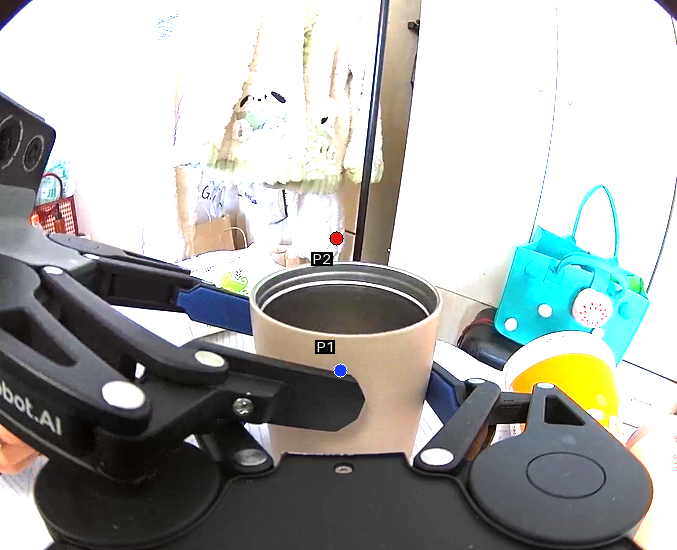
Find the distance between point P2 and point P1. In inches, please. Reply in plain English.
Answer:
A string stretched from point P2 to point P1 would measure 35 in.
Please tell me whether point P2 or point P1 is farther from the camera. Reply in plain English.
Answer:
Ranking point P2 and point P1 by depth, the farther comes out as point P2.
